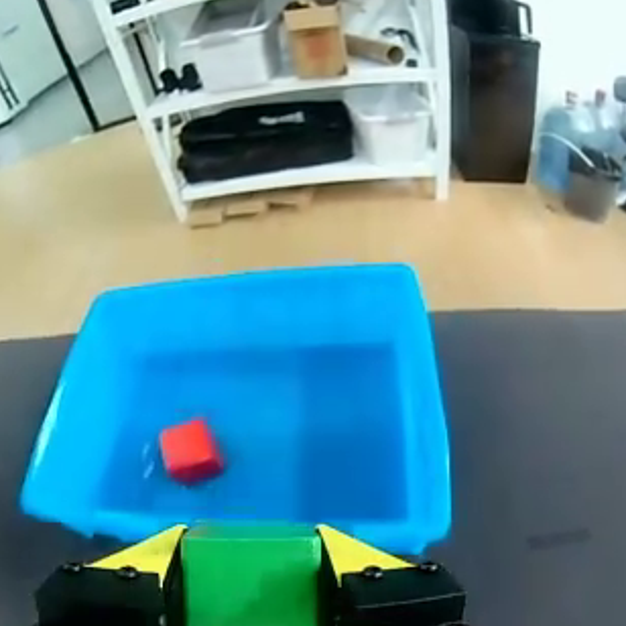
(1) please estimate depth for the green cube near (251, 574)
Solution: around 94 mm
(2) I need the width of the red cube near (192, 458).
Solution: around 35 mm
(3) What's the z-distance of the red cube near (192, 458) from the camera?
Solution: around 253 mm
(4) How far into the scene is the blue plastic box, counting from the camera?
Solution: around 307 mm
